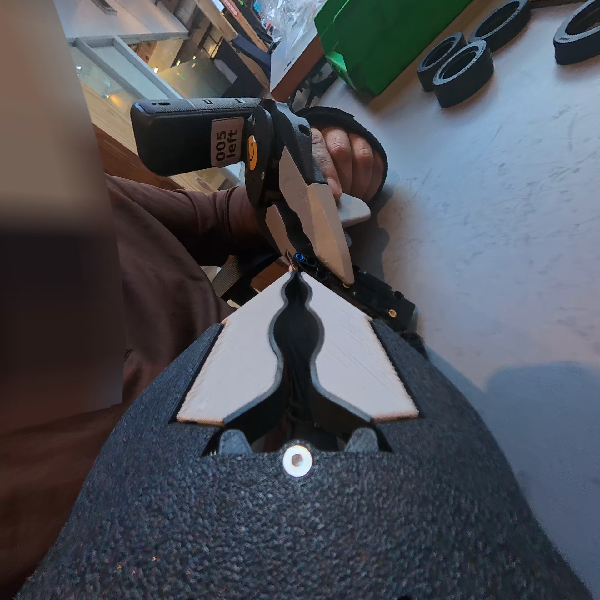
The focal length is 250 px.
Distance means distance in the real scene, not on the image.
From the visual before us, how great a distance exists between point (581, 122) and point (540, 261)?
9.6 cm

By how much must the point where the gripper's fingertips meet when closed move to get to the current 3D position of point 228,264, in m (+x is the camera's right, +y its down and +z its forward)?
(-0.143, -0.057, 0.352)

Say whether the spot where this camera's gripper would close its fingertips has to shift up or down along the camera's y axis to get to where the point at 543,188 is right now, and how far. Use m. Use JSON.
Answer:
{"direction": "up", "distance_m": 0.051}

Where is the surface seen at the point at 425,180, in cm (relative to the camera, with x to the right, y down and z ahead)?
(10.8, -10.2, 21.6)

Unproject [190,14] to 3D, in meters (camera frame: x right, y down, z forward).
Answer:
(-2.131, -5.571, 4.913)

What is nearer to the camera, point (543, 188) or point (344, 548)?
point (344, 548)

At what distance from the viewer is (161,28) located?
4.755 metres

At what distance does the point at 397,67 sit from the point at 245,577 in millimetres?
475

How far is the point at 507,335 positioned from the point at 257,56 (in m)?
3.463

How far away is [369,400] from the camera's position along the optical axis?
0.068 metres

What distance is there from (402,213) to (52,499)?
0.350 meters

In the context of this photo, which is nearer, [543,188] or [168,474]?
[168,474]

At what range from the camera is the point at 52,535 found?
7.04 inches

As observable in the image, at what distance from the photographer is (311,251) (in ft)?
0.572

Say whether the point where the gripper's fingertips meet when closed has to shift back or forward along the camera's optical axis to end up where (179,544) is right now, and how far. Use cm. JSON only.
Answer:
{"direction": "back", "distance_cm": 11.2}

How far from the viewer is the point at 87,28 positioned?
3.346 meters

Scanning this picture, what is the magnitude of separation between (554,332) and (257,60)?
11.440 ft

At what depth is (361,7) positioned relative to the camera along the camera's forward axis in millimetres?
282

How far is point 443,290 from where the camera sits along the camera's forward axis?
0.161 m

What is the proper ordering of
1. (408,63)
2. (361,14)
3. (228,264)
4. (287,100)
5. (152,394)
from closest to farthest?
(152,394), (361,14), (408,63), (228,264), (287,100)

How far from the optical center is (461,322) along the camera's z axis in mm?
145

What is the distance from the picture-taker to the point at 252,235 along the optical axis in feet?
1.307

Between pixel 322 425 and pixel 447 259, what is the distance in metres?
0.146

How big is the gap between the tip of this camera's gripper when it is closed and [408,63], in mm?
374

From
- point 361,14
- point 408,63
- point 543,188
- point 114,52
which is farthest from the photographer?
point 114,52

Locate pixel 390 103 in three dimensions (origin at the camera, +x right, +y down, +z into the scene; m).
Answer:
(0.115, -0.251, 0.321)

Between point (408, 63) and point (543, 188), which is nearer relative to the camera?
point (543, 188)
